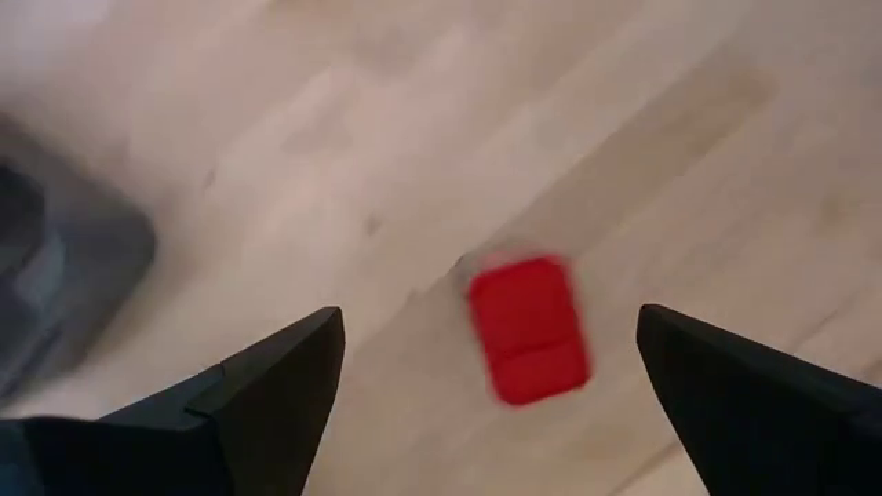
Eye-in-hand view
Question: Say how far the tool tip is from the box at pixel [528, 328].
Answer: 9.9cm

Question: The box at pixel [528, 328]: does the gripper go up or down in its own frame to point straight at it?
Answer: down

